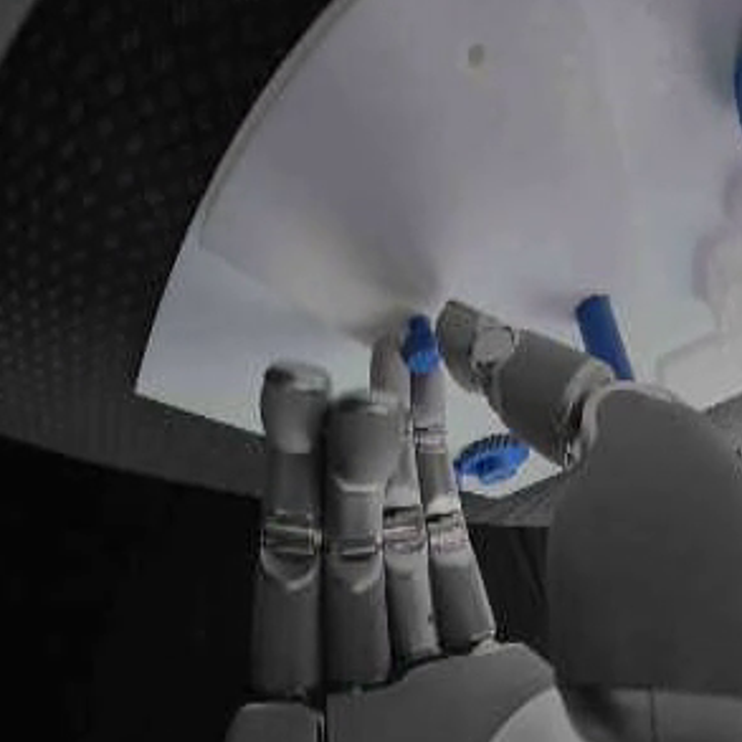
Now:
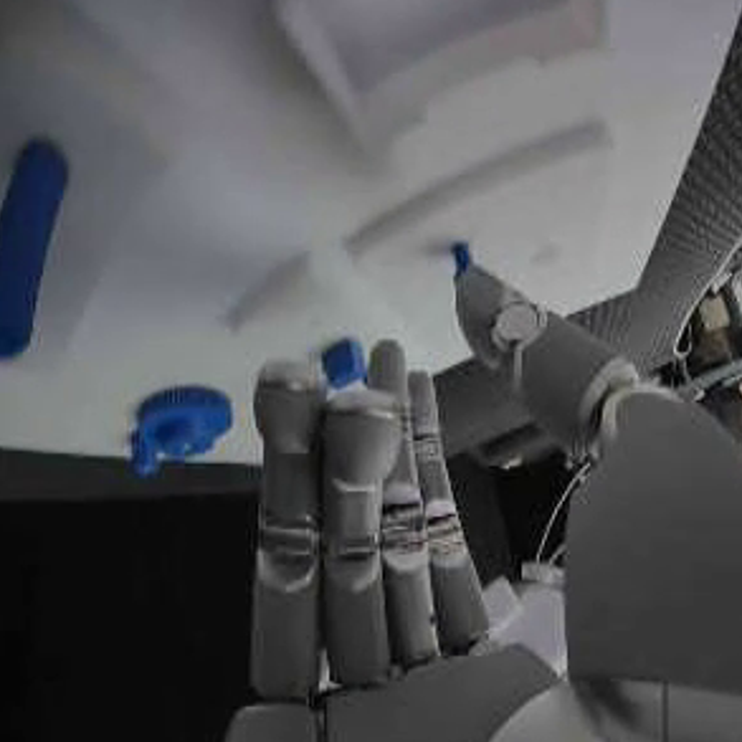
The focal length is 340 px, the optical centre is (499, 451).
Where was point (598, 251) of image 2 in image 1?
out of view
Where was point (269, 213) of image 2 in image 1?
[638, 344]
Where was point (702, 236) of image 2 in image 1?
out of view
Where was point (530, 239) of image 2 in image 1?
[740, 358]
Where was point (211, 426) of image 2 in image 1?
[514, 464]
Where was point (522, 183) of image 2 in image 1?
out of view
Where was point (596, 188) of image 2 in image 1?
out of view
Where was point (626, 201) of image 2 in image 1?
out of view
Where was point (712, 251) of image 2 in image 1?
out of view
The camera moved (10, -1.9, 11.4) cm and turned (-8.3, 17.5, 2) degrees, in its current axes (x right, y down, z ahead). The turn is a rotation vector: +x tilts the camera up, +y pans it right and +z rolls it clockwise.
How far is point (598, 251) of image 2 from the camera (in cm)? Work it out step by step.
Match in image 1: out of view, so can't triangulate
Depth by eye: about 18.9 cm
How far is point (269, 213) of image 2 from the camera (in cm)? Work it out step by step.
Match in image 1: (638, 344)
Lens distortion: too large to triangulate
Depth by eye: about 8.9 cm
